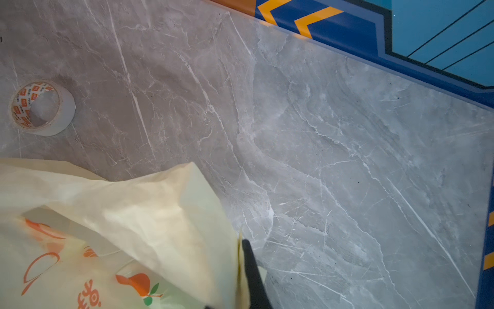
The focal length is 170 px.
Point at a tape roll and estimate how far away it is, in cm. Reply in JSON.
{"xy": [54, 129], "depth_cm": 31.1}
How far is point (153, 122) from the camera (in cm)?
32.9
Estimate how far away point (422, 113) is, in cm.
34.7
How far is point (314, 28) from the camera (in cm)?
36.7
